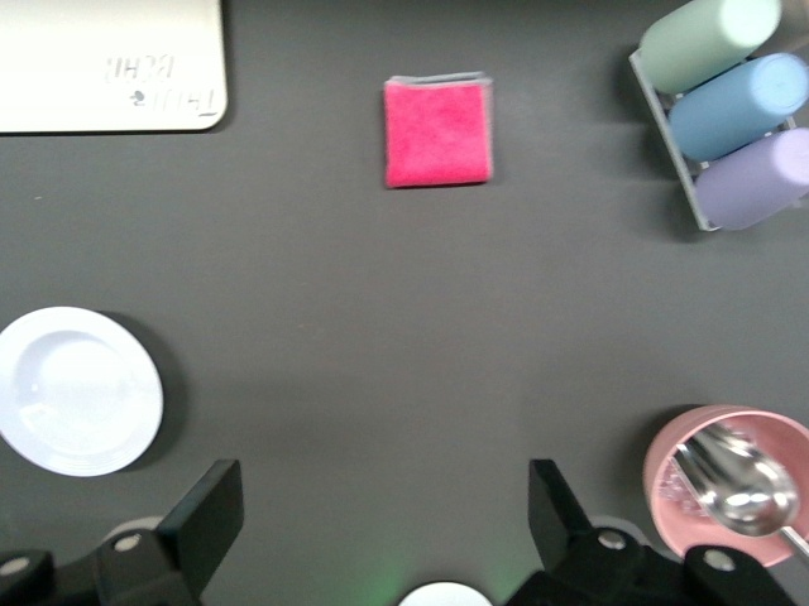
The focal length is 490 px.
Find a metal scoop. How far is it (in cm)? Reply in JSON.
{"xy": [733, 487], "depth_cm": 55.7}
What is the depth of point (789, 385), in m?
0.607
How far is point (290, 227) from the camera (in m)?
0.593
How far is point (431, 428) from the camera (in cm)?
63.2
